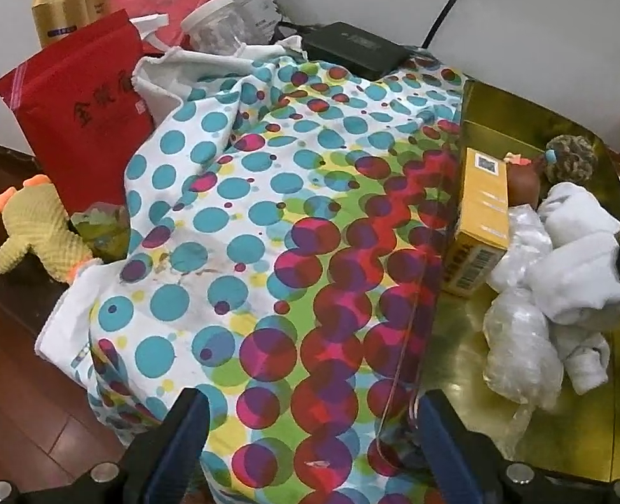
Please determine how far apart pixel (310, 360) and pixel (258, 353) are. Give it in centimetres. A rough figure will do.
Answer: around 3 cm
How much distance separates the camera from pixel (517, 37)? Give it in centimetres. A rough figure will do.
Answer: around 38 cm
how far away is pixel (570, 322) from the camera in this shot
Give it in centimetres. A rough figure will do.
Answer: around 17 cm
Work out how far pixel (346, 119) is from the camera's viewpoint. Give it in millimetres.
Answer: around 343 mm
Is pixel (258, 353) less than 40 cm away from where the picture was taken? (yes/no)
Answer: yes
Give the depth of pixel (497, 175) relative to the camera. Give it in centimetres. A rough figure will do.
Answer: around 22 cm
